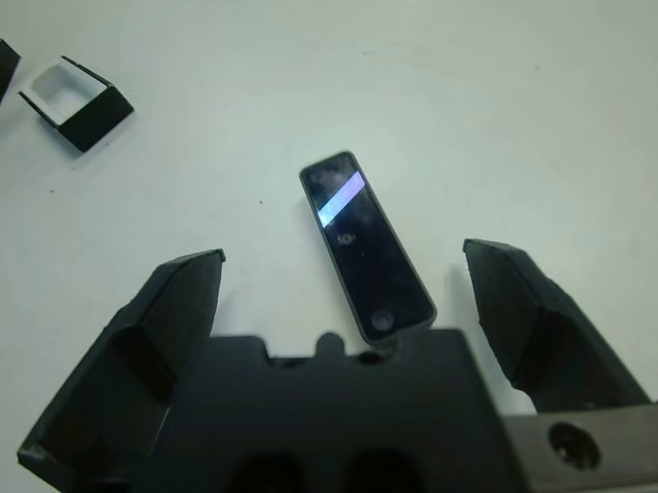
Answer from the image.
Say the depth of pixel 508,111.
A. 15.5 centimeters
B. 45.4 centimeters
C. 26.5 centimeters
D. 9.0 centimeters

A.

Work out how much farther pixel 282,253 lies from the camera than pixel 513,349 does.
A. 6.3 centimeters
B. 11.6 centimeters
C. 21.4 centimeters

A.

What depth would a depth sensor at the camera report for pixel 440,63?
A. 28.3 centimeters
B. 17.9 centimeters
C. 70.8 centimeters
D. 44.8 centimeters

B.

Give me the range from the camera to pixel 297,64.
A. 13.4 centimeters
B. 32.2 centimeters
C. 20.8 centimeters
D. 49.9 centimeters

C.

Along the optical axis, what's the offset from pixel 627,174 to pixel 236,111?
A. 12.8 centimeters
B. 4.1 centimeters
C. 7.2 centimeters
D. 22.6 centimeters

C.

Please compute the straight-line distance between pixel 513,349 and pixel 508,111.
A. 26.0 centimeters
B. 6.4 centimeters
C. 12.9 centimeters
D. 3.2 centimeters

C.

